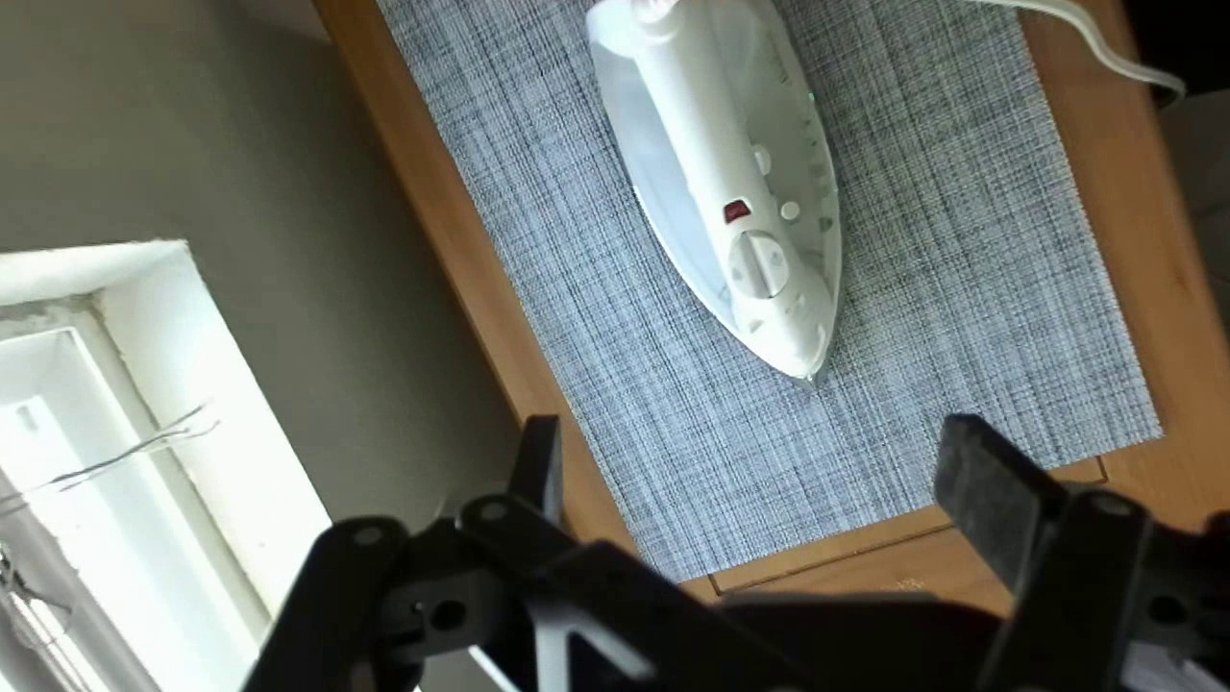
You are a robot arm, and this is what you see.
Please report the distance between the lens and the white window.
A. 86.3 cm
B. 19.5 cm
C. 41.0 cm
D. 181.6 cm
C
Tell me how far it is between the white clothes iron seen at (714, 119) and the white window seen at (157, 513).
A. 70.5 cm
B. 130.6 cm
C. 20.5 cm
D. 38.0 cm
D
